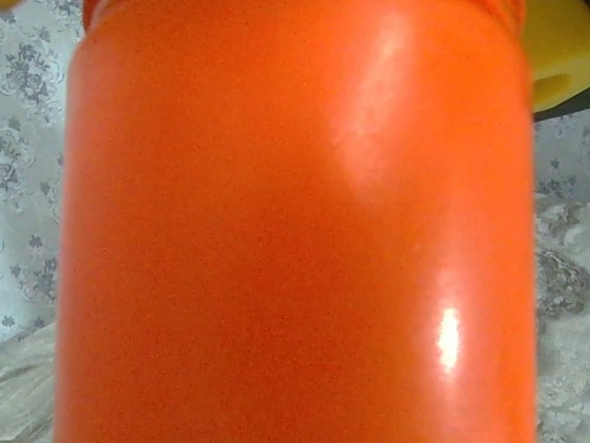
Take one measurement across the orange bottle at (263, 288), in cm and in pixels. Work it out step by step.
Actual size ≈ 5.3 cm
Edge pixels: (60, 288), (533, 288)
Size in pixels = 533 - 60 = 473 px
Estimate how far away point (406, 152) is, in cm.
4.6
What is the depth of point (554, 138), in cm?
61.3
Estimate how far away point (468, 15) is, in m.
0.050
